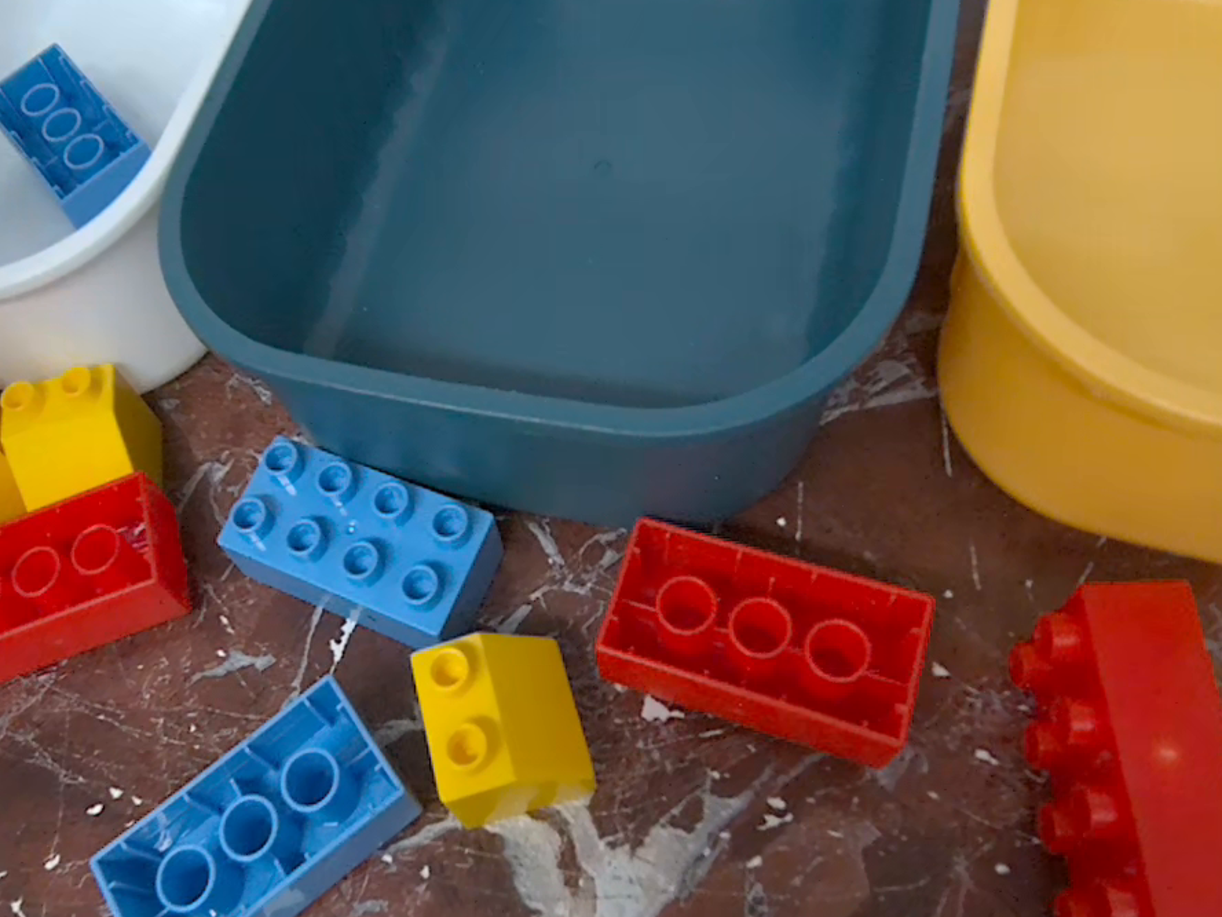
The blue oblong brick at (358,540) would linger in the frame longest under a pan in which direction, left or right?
Left
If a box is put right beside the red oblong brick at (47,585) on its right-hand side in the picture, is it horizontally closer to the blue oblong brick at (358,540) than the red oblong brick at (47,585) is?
Yes
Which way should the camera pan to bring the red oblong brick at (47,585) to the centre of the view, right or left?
Left
